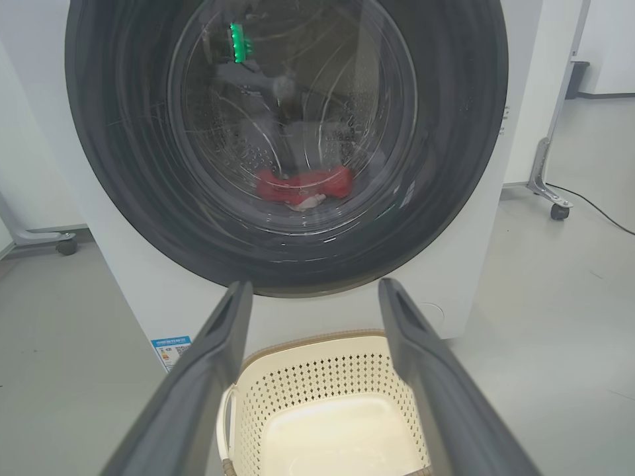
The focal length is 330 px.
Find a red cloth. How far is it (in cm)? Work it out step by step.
Location: (331, 182)
Edges: (256, 188), (352, 184)
Size in pixels = √((352 − 256)² + (188 − 184)²) = 96 px
True size ≈ 14.9 cm
Distance from the camera = focal length × true size ÷ size in pixels = 330 × 14.9 ÷ 96 = 51.2 cm
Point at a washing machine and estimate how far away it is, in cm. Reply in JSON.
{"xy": [278, 133], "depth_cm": 46.2}
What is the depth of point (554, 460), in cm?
43.3
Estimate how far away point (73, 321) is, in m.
0.749
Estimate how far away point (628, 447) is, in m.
0.436
